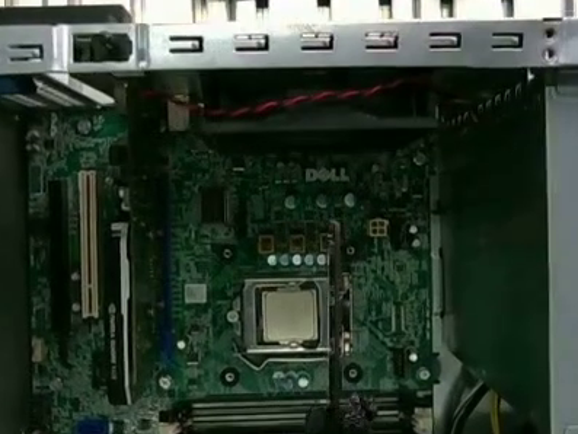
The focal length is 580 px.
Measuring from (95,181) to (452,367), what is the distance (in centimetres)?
24.7

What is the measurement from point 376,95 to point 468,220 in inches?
5.04

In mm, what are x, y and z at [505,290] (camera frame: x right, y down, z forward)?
(97, 33, 256)

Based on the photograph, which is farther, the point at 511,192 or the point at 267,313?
the point at 267,313

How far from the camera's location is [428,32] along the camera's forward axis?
19.5 centimetres

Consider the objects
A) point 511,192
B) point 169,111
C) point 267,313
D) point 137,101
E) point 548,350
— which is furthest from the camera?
point 267,313

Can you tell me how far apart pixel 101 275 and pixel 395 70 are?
0.219 meters

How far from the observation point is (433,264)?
1.184ft

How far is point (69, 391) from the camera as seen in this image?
352mm

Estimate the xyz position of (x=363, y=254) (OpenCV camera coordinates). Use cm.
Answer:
(4.6, 2.3, 35.4)

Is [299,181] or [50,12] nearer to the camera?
[50,12]

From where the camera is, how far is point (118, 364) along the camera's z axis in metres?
0.282

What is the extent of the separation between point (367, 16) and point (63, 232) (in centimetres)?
23.0

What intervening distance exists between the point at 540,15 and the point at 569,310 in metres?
0.230

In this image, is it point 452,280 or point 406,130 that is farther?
point 452,280

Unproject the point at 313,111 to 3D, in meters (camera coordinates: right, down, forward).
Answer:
(0.009, -0.038, 0.208)

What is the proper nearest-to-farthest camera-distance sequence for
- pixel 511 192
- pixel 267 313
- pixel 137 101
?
pixel 511 192
pixel 137 101
pixel 267 313

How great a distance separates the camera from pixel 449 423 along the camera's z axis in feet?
1.188

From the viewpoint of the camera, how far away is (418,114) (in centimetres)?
21.2

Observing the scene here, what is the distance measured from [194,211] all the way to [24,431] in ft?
0.524

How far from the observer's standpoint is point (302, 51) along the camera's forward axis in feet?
0.637

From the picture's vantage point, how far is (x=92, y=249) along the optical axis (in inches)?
13.26

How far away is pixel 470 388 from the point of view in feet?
1.193
